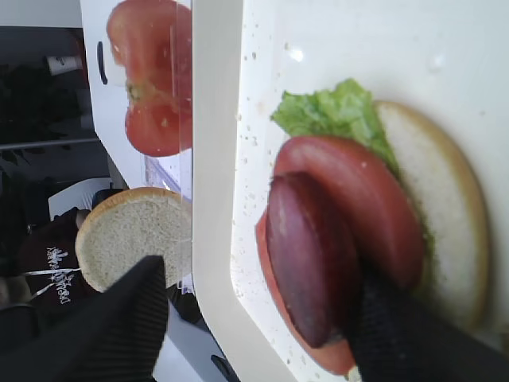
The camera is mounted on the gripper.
> On which side, left or right, of the fingers is the tomato slice?
[a] left
[b] right
b
> To aim the TCP right at the tomato slice, is that up or down in the image?
[a] up
[b] down
a
